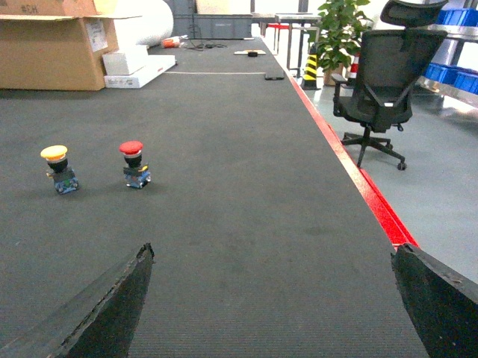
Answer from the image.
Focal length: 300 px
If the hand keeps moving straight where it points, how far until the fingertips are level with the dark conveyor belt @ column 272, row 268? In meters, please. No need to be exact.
0.20 m.
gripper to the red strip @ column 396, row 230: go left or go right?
Right.
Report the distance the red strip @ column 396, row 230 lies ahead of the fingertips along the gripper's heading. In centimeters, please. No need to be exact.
28 cm.
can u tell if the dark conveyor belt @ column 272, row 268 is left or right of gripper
Right.
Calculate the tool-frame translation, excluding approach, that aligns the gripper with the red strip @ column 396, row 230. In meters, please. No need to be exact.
0.22 m right, 0.22 m down.
